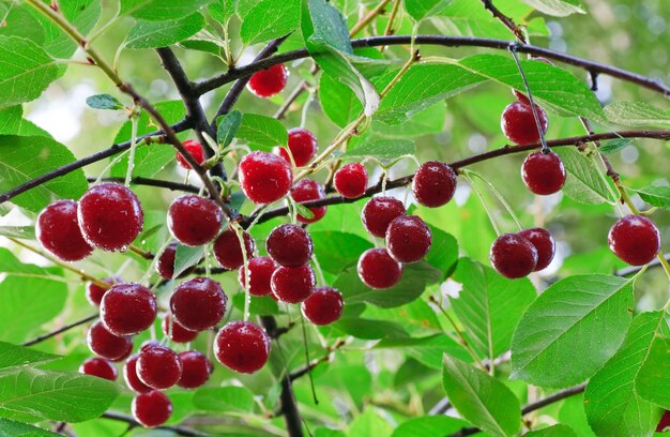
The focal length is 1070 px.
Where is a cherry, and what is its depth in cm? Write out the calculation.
Pixel: (109, 216)
Edges: (94, 186), (125, 249)
Span in the image = sqrt((125 - 94)^2 + (249 - 186)^2) = 70 px
Actual span: about 1.9 cm
Depth = focal length * actual span / span in the image = 1070 * 1.9 / 70 = 29.0 cm
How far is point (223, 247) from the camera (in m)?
0.324
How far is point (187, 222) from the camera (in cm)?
29.6
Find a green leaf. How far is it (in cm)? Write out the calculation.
Pixel: (572, 330)
Edges: (515, 378), (632, 280)
Span in the image = sqrt((632 - 515)^2 + (378 - 280)^2) = 153 px
Actual span: about 4.7 cm
Depth = focal length * actual span / span in the image = 1070 * 4.7 / 153 = 32.9 cm
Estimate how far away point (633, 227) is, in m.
0.331
